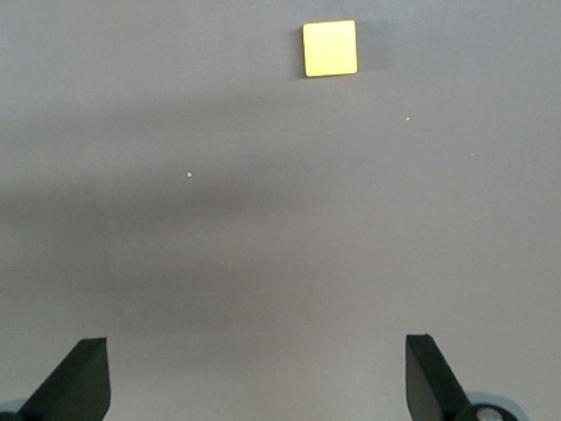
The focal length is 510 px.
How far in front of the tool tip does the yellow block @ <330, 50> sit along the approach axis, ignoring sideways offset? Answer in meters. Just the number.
0.336
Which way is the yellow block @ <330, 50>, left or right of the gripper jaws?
right
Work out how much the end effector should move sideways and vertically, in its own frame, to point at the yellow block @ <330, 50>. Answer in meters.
0.051 right / 0.128 up
